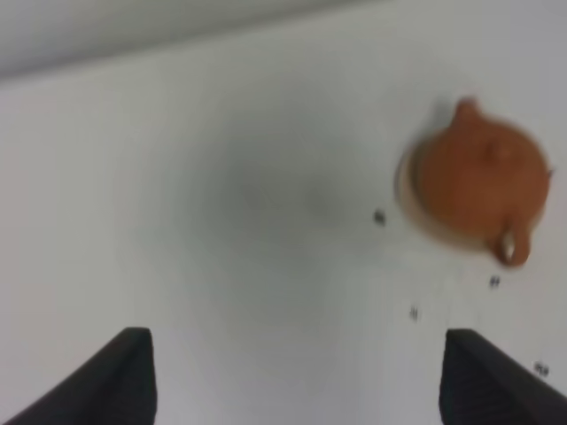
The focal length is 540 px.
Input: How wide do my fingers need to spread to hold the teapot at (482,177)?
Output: 9.3 cm
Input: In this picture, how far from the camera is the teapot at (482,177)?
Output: Its depth is about 35.6 cm.
